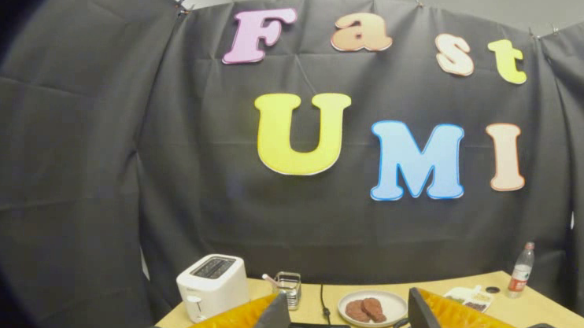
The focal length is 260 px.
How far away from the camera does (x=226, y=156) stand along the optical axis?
0.96 meters

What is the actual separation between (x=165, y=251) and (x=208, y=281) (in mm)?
576

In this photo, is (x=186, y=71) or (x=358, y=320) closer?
(x=358, y=320)

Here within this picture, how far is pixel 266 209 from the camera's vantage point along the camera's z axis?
3.027ft

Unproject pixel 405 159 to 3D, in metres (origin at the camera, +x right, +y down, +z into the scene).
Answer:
(0.412, -0.022, 0.851)

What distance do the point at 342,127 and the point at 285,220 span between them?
17.36 inches

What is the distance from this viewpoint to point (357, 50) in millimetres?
910

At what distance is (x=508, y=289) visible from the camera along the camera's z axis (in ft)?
1.74

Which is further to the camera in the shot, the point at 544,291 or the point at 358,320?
the point at 544,291

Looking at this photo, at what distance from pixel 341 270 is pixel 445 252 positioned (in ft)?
1.40

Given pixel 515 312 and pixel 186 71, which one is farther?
pixel 186 71

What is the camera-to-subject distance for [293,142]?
921 millimetres

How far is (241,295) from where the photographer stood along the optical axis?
0.65 m

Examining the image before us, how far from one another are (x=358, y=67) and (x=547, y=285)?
5.350 ft

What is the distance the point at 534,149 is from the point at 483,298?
79.7 centimetres

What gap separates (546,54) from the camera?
67.8 centimetres

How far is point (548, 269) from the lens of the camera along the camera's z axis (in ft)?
2.18

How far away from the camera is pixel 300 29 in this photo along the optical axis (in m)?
0.95

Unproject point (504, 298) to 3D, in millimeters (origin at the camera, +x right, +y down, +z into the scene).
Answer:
(680, 529, 499)

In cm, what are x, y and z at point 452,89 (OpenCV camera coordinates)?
(63.3, -36.4, 83.4)

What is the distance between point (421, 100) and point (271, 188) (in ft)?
2.27
